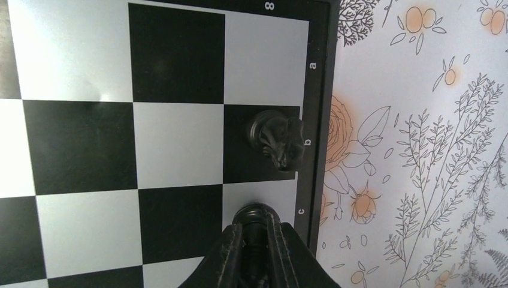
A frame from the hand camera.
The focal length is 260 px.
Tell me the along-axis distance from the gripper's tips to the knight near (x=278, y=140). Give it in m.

around 0.005 m

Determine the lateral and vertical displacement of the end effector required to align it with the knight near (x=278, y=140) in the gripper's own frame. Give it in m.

0.006 m right; 0.037 m up

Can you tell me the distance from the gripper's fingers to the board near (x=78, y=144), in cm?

around 7.1 cm

